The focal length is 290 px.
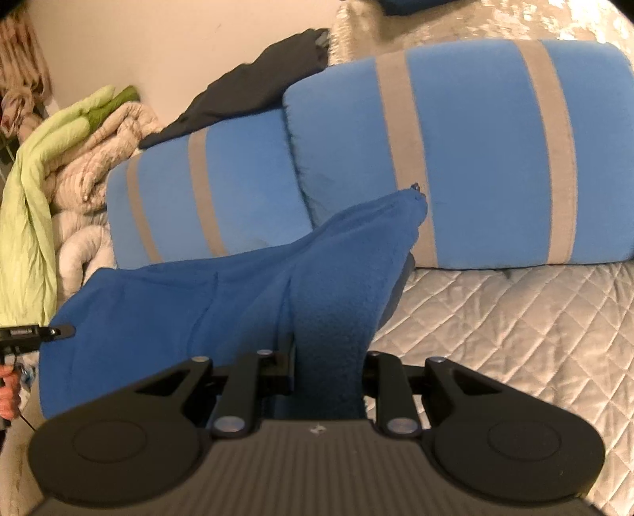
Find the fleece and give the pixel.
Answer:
(190, 305)

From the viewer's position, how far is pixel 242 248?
525 mm

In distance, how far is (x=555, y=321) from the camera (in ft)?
0.907

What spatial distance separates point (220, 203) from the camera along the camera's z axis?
0.500 m

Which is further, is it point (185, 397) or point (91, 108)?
point (91, 108)

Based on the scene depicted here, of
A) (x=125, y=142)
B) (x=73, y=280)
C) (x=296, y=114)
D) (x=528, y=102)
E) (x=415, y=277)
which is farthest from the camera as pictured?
(x=125, y=142)

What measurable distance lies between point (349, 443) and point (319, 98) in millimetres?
424

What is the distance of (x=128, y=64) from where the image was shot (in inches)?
26.64

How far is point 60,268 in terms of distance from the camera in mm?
514

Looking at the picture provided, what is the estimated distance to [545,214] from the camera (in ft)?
0.963

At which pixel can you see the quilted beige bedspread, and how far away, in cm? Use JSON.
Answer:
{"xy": [515, 329], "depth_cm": 30.6}

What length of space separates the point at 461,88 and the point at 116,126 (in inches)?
35.98

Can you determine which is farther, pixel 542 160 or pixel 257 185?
pixel 257 185

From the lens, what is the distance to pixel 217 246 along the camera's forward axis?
543 millimetres

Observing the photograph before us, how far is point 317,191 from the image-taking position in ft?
1.424

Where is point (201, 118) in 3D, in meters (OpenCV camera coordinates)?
(-0.212, -0.279, 0.472)

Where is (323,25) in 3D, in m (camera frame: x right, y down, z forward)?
(0.018, -0.550, 0.503)

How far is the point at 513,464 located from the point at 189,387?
7.8cm

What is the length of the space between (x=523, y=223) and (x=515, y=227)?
0.52 inches
